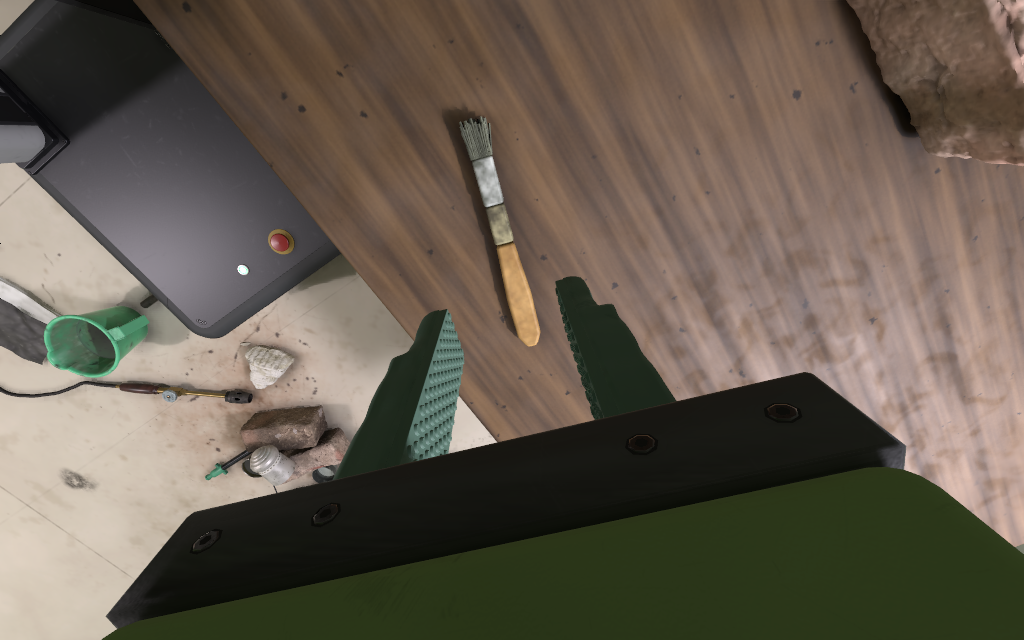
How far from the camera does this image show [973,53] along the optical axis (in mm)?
230

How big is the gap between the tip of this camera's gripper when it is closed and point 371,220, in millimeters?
182

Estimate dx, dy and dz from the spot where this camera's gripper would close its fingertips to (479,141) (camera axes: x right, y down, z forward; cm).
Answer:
(-2.0, -11.7, 10.5)

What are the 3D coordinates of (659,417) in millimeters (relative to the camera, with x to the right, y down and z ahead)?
(23, 16, 71)

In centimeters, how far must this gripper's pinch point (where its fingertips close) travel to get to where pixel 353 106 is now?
20.3

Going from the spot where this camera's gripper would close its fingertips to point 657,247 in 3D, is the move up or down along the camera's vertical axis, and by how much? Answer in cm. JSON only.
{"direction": "up", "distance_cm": 5.4}

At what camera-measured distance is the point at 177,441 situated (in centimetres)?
132.4

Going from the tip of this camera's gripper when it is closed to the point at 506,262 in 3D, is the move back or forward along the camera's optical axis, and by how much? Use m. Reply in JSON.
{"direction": "forward", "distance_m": 0.138}

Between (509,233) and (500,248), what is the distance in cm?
1.3

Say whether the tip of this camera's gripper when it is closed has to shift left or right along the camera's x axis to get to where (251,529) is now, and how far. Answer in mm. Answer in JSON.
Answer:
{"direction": "left", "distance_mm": 40}

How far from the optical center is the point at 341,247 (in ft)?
1.074

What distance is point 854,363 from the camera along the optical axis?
1.230 ft

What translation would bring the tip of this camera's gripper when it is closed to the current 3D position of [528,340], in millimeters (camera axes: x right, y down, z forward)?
(14, 16, 163)

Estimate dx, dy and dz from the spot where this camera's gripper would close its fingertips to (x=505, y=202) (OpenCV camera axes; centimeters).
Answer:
(-0.3, -8.4, 13.2)

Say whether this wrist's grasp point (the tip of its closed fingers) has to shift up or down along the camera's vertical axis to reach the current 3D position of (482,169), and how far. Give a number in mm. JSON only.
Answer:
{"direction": "up", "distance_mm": 100}

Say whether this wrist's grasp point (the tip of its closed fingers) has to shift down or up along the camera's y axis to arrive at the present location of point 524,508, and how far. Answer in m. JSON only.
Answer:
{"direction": "down", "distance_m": 0.026}

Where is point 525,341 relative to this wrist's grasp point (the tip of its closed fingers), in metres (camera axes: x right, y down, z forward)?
(0.012, 0.017, 0.163)

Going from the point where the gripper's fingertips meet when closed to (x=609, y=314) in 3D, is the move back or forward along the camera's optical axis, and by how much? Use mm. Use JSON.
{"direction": "back", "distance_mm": 50}

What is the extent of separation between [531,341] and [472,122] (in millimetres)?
162
